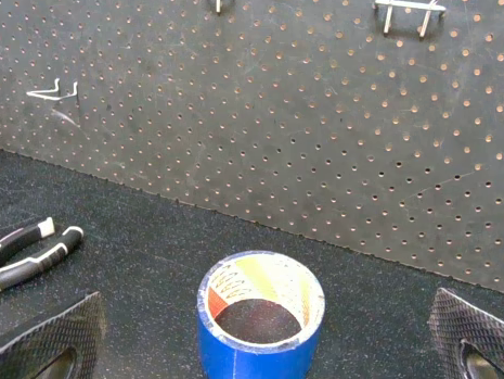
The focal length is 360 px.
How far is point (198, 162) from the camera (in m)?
0.406
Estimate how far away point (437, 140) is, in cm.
31.6
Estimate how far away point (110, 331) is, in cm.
26.9
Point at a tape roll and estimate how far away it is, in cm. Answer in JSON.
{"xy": [257, 281], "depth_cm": 29.6}
